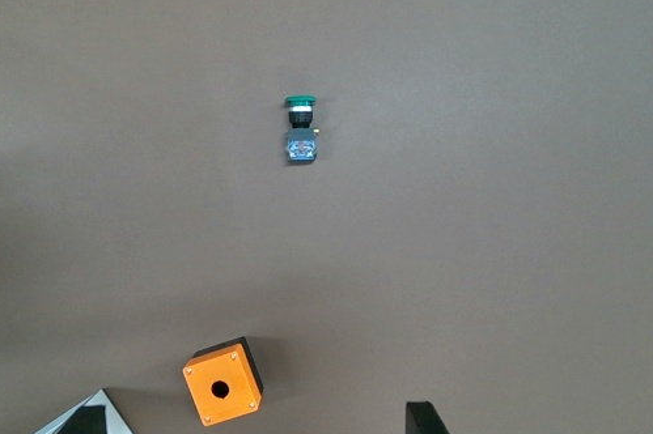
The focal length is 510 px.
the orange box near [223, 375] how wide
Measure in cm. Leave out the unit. 8.5
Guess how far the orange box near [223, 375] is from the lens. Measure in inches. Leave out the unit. 24.2
